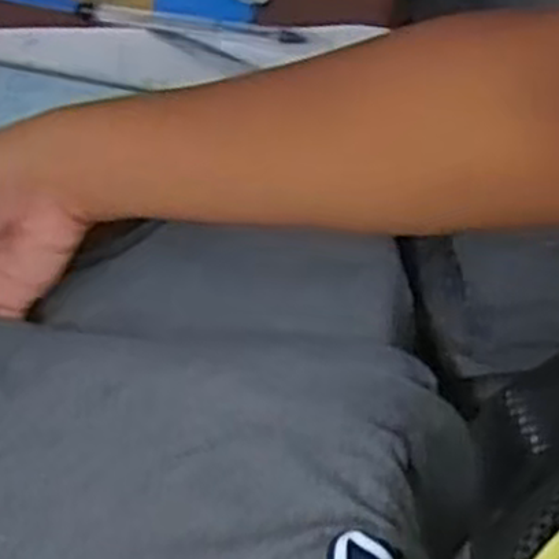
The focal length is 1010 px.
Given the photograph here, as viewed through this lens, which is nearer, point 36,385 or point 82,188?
point 82,188

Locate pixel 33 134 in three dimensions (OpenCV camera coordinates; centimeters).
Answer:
(-10.0, -5.9, 41.3)

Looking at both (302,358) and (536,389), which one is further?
(302,358)

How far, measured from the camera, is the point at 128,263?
1.649 ft

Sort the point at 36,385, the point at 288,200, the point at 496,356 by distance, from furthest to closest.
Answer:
the point at 496,356 → the point at 36,385 → the point at 288,200

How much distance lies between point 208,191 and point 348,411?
5.09 inches

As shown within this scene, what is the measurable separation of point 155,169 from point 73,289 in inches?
4.45

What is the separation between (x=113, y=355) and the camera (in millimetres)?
475

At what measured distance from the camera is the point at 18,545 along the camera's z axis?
16.91 inches

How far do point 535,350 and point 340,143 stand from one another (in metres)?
0.256

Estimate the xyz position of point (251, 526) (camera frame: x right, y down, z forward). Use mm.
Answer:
(-12, 107, 437)

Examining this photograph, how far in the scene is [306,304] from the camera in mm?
501

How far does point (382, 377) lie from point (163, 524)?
4.81 inches

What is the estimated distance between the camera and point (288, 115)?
0.388 m

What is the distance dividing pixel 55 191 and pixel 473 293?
269 mm

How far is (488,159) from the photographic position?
36.6 centimetres

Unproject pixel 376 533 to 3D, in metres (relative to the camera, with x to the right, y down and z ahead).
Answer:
(0.043, 0.112, 0.445)

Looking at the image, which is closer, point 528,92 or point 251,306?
point 528,92

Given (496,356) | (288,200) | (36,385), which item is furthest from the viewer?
(496,356)

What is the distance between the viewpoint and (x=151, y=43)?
1.927 ft

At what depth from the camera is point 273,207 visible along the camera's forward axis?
400mm

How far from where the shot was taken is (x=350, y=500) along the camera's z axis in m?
0.449

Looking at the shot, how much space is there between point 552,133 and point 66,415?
0.247m
